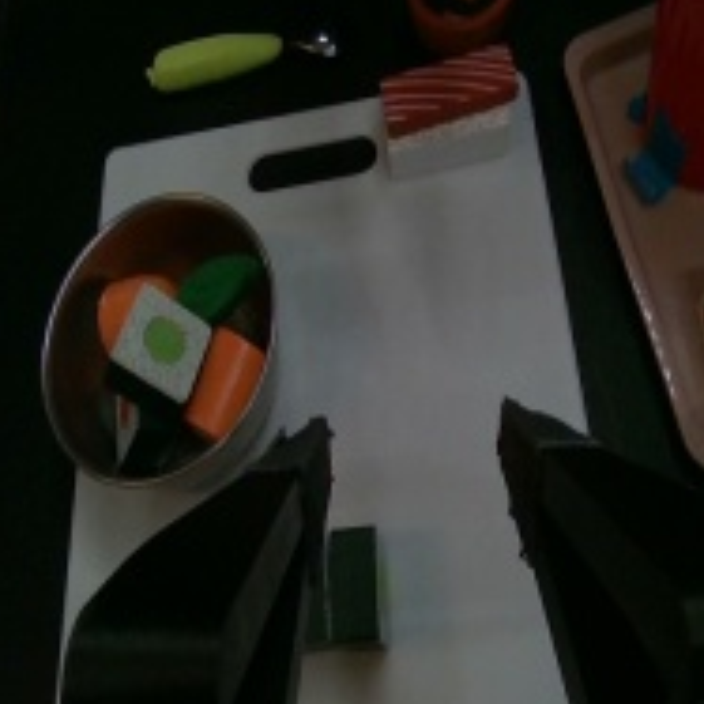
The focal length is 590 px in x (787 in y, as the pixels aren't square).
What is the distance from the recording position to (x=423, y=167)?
1.199 feet

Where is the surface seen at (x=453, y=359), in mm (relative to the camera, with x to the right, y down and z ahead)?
(56, 3, 323)

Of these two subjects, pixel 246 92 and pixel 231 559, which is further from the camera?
pixel 246 92

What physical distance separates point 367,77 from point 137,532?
261 millimetres

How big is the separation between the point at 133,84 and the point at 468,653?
373mm

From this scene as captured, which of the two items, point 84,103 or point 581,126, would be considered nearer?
point 581,126

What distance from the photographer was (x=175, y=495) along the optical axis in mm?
325

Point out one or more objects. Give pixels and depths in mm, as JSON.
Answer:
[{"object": "white board", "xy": [412, 265], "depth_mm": 348}]

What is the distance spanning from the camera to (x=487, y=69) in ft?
1.094

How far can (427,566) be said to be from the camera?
288 mm

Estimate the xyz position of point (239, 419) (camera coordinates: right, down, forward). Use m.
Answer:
(-0.052, 0.024, 0.278)

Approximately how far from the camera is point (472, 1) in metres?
0.395

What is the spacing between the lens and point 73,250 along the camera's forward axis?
39.9 cm

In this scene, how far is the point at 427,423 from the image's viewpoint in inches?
12.33

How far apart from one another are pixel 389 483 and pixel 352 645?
0.068 meters

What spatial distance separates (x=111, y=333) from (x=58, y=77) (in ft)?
0.766

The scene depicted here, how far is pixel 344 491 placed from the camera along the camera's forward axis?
1.013 ft

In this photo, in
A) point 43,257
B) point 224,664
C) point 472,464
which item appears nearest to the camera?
point 224,664
